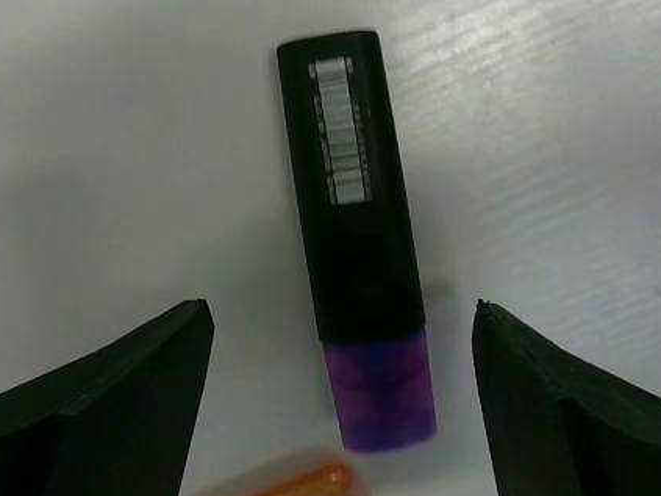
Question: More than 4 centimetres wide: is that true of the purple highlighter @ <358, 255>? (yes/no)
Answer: No

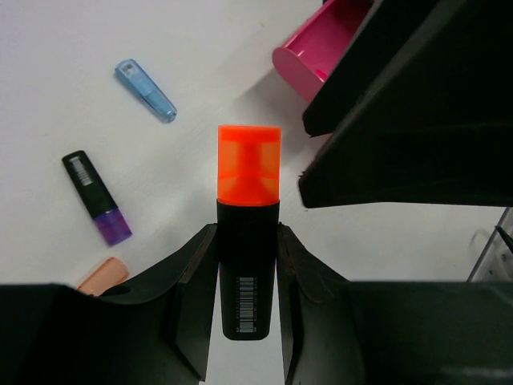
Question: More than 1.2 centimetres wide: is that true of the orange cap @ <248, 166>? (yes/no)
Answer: Yes

